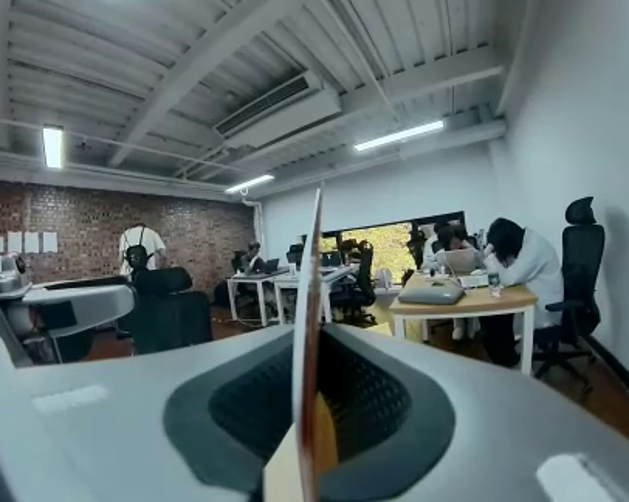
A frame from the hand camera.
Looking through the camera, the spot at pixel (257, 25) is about 42.3 in away.
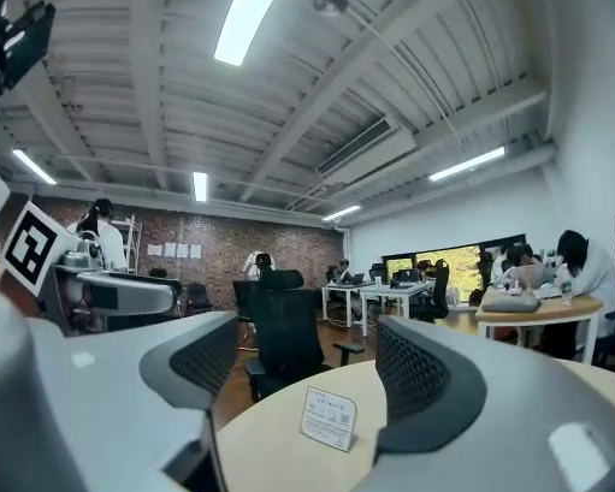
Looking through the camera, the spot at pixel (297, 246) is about 198.3 in away.
